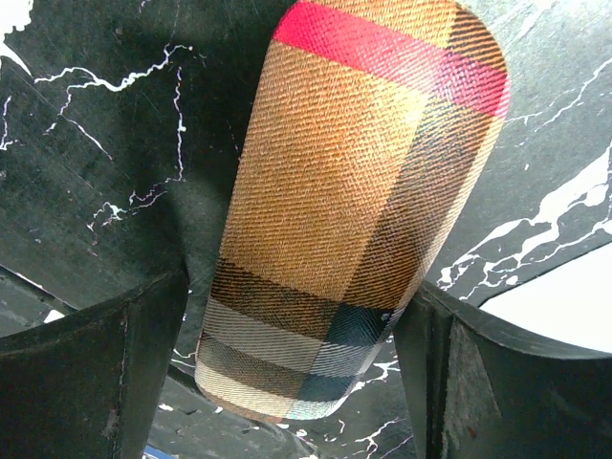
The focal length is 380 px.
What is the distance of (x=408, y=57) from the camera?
0.267ft

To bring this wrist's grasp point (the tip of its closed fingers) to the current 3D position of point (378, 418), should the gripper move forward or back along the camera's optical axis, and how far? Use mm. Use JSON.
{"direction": "forward", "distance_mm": 58}

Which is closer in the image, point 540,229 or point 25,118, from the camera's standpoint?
point 25,118

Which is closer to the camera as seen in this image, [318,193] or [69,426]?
[69,426]

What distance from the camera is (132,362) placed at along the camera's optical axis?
3.85 inches

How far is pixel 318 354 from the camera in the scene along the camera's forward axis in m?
0.119

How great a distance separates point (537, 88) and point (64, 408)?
0.480 feet

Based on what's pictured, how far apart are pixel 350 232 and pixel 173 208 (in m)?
0.071

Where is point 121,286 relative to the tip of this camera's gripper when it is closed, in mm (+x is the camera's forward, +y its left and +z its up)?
(5, 68, -5)

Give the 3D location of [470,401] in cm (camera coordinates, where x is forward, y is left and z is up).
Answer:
(7.9, -3.5, -3.6)

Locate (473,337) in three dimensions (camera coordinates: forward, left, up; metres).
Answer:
(0.078, -0.035, -0.022)

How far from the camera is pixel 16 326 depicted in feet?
0.561

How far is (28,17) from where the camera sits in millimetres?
103

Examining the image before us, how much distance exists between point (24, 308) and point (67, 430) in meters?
0.123

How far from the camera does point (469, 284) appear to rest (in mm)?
156

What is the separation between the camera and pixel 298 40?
8.2 centimetres

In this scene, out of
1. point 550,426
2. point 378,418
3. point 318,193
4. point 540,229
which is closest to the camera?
point 550,426

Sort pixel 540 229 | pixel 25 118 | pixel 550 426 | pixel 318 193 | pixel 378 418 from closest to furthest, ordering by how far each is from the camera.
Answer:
pixel 550 426 < pixel 318 193 < pixel 25 118 < pixel 540 229 < pixel 378 418

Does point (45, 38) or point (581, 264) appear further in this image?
point (581, 264)

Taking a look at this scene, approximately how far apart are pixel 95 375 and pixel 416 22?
0.102 metres

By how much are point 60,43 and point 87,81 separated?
0.037 ft

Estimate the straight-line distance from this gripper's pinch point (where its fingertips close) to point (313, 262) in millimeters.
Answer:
49

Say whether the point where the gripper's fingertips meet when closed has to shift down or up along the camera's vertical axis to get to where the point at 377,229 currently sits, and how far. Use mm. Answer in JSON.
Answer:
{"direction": "up", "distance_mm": 18}

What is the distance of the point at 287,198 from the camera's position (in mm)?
95

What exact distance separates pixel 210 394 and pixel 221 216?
6.6 centimetres

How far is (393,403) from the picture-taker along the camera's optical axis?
0.200 meters

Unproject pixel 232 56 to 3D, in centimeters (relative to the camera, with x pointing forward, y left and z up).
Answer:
(10.8, 2.1, 5.1)
